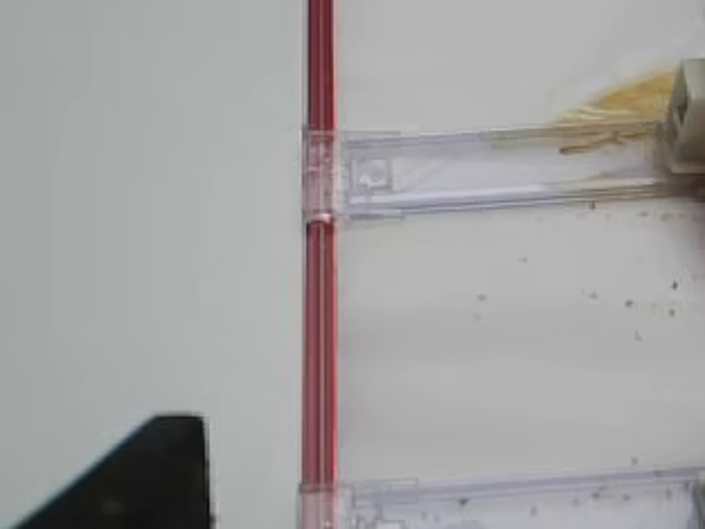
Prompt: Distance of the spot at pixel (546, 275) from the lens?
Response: Approximately 0.378 metres

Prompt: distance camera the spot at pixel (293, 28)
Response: Approximately 0.452 metres

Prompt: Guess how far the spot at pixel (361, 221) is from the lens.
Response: Approximately 0.398 metres

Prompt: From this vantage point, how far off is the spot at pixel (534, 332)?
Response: Approximately 0.367 metres

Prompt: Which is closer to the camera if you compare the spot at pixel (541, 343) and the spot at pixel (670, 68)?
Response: The spot at pixel (541, 343)

